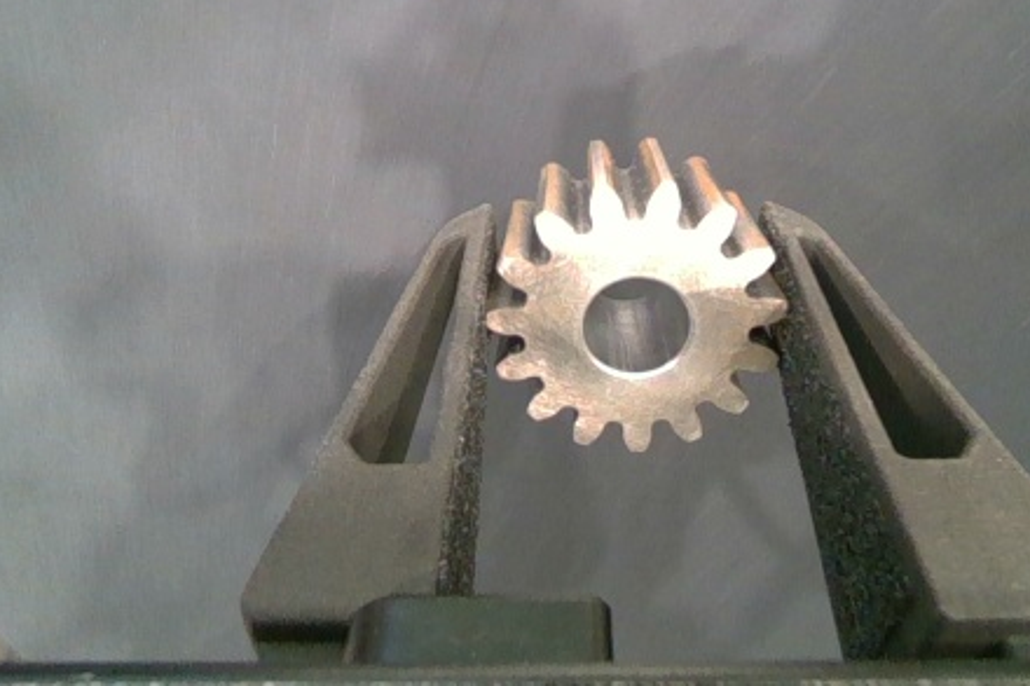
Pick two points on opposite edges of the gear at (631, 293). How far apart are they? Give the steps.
Actual size ≈ 3.8 cm
Edge pixels: (496, 269), (775, 320)
Size in the image = √((775 - 496)² + (320 - 269)²) = 284 px
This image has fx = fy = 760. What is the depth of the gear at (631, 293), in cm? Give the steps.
Distance from the camera = focal length · actual size / size in the image = 760 · 3.8 / 284 = 10.2 cm
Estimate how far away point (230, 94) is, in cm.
17.4
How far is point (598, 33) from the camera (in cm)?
17.1
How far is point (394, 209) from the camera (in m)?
0.181
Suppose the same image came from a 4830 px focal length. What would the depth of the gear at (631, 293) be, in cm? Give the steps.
Distance from the camera = focal length · actual size / size in the image = 4830 · 3.8 / 284 = 64.6 cm
